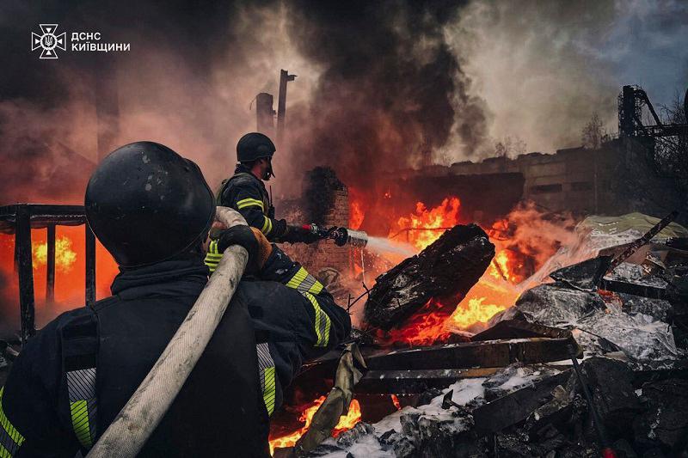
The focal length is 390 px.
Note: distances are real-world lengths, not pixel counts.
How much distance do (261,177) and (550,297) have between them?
4.00 meters

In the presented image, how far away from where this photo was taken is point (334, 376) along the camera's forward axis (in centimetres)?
374

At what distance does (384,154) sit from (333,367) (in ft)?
44.0

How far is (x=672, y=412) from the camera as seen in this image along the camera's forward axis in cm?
280

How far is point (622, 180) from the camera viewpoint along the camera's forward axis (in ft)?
58.4

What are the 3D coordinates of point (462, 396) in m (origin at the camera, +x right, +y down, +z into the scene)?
(0.99, 1.41, 3.26)

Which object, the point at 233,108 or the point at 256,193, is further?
the point at 233,108

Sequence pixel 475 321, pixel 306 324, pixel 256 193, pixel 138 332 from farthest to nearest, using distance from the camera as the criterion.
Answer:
pixel 475 321, pixel 256 193, pixel 306 324, pixel 138 332

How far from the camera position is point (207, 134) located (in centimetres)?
1462

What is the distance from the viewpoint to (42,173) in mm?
10836

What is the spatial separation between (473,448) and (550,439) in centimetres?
57

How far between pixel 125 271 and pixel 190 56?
15.3m

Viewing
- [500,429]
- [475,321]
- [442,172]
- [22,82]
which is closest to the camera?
[500,429]

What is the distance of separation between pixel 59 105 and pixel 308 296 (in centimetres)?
1360

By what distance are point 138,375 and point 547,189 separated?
22.6 meters

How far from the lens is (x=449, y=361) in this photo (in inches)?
151

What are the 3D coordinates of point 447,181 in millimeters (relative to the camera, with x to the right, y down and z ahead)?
(4557, -2080, 17047)

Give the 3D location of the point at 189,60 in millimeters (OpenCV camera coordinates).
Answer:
(-5678, -6200, 14258)

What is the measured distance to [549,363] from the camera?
3.67 m

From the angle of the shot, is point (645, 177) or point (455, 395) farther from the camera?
point (645, 177)

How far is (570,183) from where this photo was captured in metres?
19.7

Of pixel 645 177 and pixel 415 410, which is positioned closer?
pixel 415 410

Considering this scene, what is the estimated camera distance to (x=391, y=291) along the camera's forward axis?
464 cm
